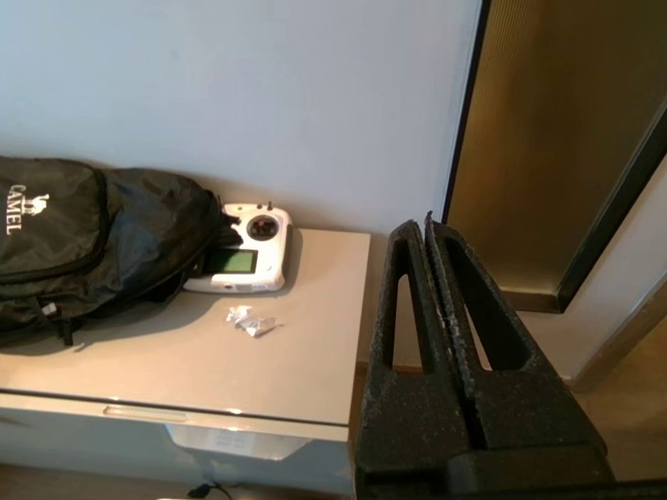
Q1. What's the distance from my viewpoint to the point at column 491, row 210 in centimeters? Leave out the unit.
A1. 77.4

Q2. Estimate the camera's range to the point at column 105, row 182. In centimeters, please. Leave out the unit.
A2. 77.5

Q3. Determine the distance from the point at column 213, row 410 to the point at column 491, row 210. In centimeters, please. Leave out the unit.
A3. 55.3

